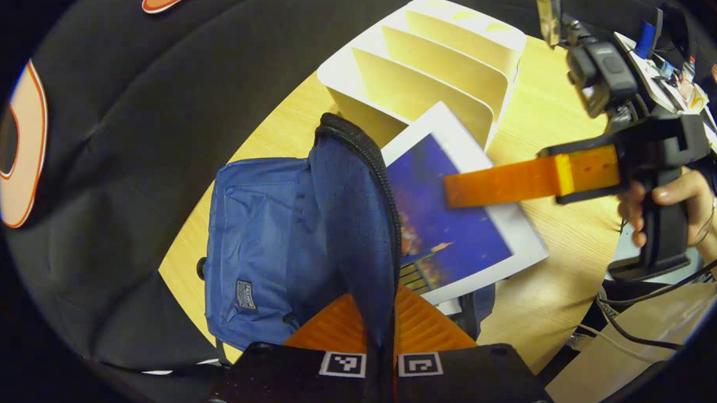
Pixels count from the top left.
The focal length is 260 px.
Q1. how far away is the surface at column 310, row 122 from the tabletop at column 563, row 100
No need to be exact.
A1. 53 centimetres

Q2. The surface at column 477, row 64 from the empty bookshelf at column 433, row 65, distance? No need to be exact.
A2. 8 centimetres

Q3. ok so the surface at column 522, row 314 and the empty bookshelf at column 433, row 65, which one is further away from the camera in this shot
A3. The empty bookshelf at column 433, row 65

Q4. the depth at the tabletop at column 563, row 100? No need to be exact.
A4. 34 centimetres

